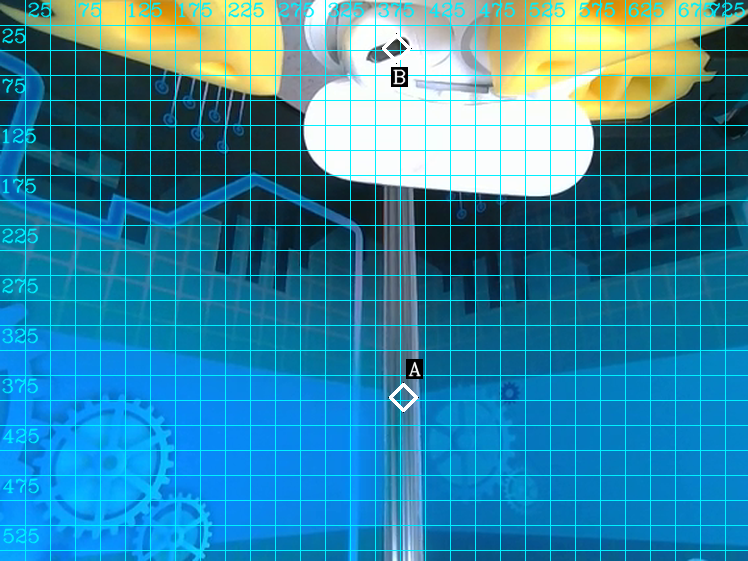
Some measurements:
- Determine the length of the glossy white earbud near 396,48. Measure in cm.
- 2.1 cm or so.
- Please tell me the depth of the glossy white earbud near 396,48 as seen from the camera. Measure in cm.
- I'd say 9.8 cm.
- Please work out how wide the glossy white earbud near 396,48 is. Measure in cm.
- Something like 1.5 cm.
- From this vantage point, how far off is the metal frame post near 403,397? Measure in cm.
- The camera is 79.0 cm from the metal frame post near 403,397.
